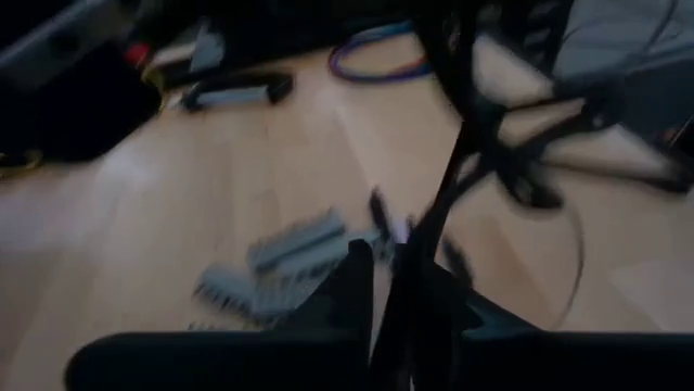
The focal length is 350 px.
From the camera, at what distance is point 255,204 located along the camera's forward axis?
344 mm

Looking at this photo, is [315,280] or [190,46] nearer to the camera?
[315,280]

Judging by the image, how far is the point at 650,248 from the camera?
0.820 ft

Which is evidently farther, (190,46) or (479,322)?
(190,46)

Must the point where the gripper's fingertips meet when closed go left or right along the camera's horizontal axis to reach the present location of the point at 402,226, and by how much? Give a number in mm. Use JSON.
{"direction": "right", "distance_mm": 35}

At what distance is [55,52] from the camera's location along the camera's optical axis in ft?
0.288

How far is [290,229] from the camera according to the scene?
0.309 m

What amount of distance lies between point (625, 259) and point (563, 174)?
0.090 metres

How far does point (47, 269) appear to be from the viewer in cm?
32.8

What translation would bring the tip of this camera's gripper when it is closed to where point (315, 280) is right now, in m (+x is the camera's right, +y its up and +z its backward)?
(-0.036, -0.042, -0.154)

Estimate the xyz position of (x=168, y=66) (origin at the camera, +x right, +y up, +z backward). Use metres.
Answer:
(-0.300, 0.219, -0.578)

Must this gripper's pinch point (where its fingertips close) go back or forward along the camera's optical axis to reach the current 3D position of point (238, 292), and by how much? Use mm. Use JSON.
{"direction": "forward", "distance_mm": 161}

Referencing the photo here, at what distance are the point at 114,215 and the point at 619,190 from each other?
479 millimetres

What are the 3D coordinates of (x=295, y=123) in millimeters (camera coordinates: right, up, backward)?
(-66, 93, -433)

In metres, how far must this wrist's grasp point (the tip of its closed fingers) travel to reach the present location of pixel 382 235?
0.181

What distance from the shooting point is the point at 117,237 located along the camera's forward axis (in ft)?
1.126

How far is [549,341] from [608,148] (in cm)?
36.6

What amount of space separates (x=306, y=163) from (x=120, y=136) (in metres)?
0.265

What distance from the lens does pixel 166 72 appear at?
1.843ft

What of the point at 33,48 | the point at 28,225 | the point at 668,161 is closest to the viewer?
the point at 33,48

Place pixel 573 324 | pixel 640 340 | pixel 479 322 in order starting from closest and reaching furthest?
pixel 640 340 < pixel 479 322 < pixel 573 324

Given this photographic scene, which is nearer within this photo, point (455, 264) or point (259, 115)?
point (455, 264)

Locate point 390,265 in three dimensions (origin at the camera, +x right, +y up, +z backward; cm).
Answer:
(3.2, -5.1, -26.9)

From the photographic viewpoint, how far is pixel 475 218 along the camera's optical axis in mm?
292

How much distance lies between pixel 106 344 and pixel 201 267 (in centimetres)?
28.9

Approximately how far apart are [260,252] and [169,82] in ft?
1.314

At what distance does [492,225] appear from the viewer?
0.284 m
